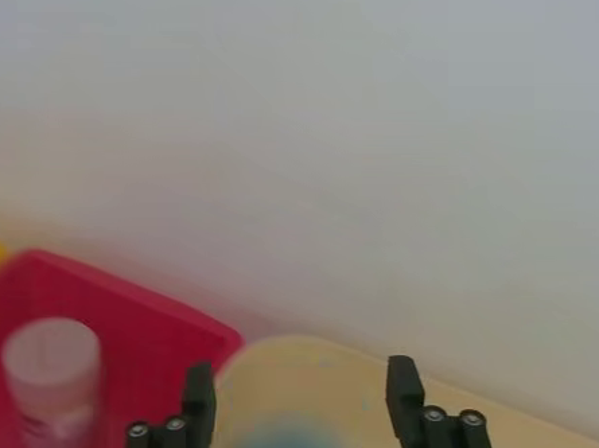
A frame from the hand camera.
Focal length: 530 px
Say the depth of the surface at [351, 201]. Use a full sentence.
From the viewpoint of this photo, the surface at [351, 201] is 13.1 inches away.
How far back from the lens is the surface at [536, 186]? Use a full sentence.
The photo places the surface at [536, 186] at a depth of 11.7 inches.
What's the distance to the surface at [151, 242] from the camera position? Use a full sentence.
The range from the camera to the surface at [151, 242] is 15.5 inches.
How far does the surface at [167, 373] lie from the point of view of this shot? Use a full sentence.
The surface at [167, 373] sits 14.6 inches from the camera.
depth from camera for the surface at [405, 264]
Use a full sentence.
The depth of the surface at [405, 264] is 13.4 inches.
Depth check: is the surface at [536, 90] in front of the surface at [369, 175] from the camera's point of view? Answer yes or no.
Yes
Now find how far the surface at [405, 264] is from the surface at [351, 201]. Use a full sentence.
Measured in 3D, the distance from the surface at [351, 201] to the surface at [405, 264] is 2.1 inches.
